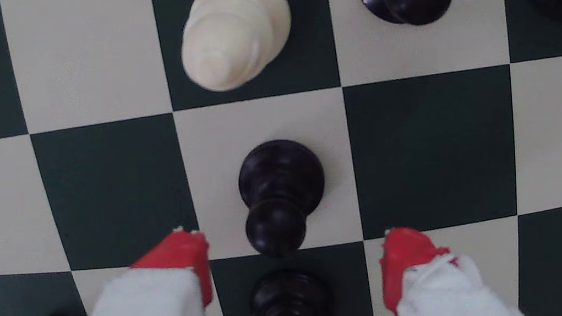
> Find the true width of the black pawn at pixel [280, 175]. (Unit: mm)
roughly 17 millimetres
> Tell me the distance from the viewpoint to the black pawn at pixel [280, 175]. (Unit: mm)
roughly 141 millimetres
